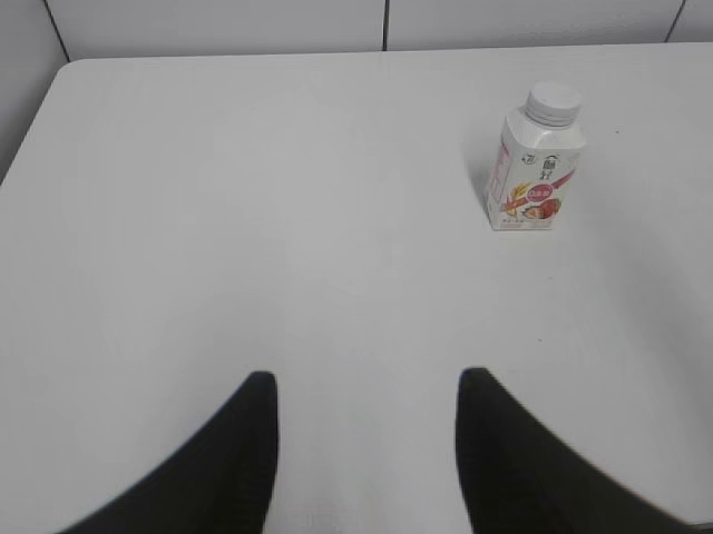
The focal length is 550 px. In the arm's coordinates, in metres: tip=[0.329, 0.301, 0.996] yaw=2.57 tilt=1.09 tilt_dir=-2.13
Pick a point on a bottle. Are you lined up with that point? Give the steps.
Bottle: pixel (534, 167)
Going straight down, the gripper lands: below the image
Offset right in the image: about 0.129 m
Offset up in the image: about 0.277 m
Image right, in the arm's axes = (cos(yaw), sin(yaw)) = (cos(2.57), sin(2.57)) = (-0.841, 0.541)
Image up, in the arm's axes = (-sin(yaw), cos(yaw)) = (-0.541, -0.841)
Move = offset right * image right + offset up * image up = 0.129 * (-0.841, 0.541) + 0.277 * (-0.541, -0.841) = (-0.258, -0.163) m
New position = tip + move = (0.329, 0.301) + (-0.258, -0.163) = (0.071, 0.138) m
Length of the move = sqrt((-0.258)^2 + (-0.163)^2) = 0.305 m
Lined up (within 0.02 m)? 0.305 >= 0.02, so no
